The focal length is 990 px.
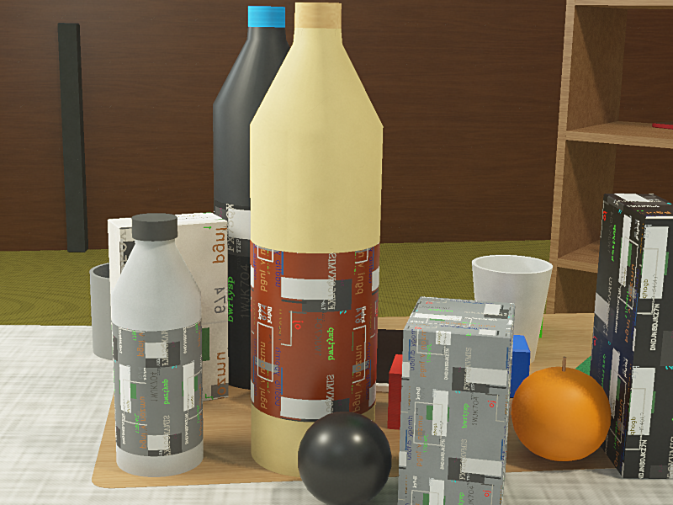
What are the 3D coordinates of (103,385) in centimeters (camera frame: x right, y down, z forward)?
(-19.6, 11.1, 83.3)

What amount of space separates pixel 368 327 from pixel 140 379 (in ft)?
0.505

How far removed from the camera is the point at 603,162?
1.974 meters

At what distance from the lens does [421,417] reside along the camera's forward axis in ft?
1.959

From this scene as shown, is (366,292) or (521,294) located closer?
(366,292)

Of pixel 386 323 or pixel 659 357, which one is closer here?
pixel 659 357

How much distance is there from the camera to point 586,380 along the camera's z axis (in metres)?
0.688

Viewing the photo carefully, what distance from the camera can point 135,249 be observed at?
65.3cm

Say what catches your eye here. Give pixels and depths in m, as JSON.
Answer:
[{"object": "bottle", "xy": [313, 242], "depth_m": 0.632}, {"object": "box", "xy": [455, 402], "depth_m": 0.591}]

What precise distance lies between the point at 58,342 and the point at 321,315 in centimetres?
39.6

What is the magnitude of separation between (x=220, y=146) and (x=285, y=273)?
0.196m

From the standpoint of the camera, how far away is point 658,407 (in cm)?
66.3

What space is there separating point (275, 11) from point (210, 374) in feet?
0.965

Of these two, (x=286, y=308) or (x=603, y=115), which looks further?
(x=603, y=115)

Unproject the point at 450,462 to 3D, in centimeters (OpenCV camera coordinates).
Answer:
(6.9, 12.7, 60.0)

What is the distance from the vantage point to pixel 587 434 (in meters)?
0.672

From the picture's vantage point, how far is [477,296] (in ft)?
2.949

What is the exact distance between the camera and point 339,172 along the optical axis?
625mm
